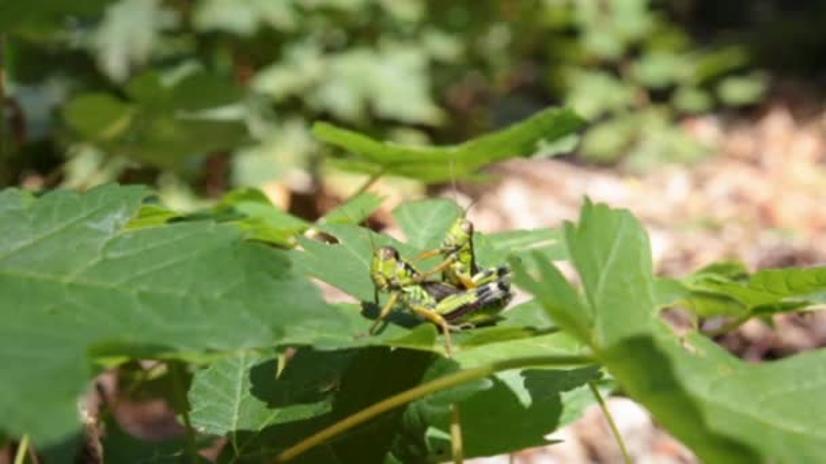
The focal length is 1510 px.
How far would I have to move to get from the broad green leaf near <451, 155> to the mating grasshopper pair near <447, 293> in a straight line? Tell me briefly.
Answer: Looks like 8.0 cm.
Say the depth of the broad green leaf near <451, 155>. Tell me briefly.
Answer: Roughly 35.7 cm.
Could you estimate how far the mating grasshopper pair near <447, 293> is from the camera? Tell me briefly.
Answer: Close to 28.3 cm.
